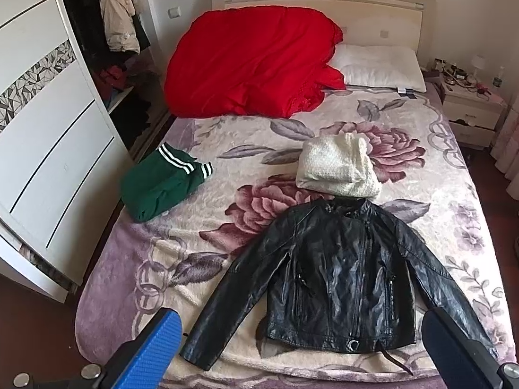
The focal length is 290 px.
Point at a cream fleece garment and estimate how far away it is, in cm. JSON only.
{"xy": [334, 164], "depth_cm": 91.5}
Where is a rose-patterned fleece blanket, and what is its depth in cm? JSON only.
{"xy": [171, 260], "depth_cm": 84.3}
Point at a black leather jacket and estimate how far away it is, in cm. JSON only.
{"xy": [341, 268], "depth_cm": 77.7}
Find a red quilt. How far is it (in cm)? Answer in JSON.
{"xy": [260, 59], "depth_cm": 116.9}
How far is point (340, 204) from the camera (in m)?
0.921
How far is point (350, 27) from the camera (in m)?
1.390
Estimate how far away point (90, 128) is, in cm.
117.5
